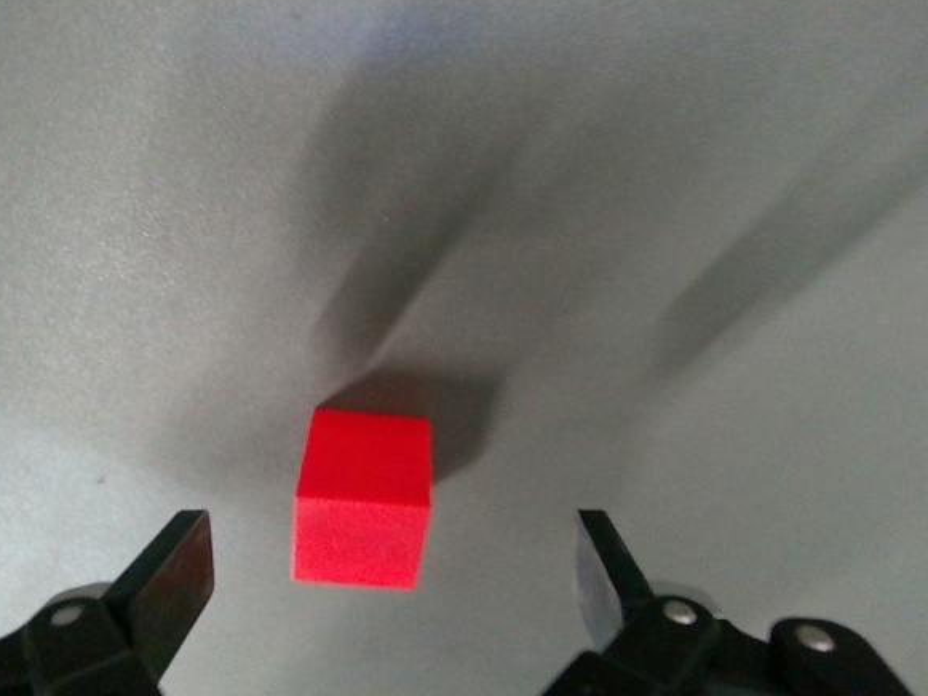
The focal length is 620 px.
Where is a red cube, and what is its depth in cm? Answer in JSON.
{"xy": [361, 516], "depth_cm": 15.6}
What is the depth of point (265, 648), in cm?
25.0
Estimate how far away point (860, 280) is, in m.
0.158
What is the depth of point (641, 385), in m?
0.176
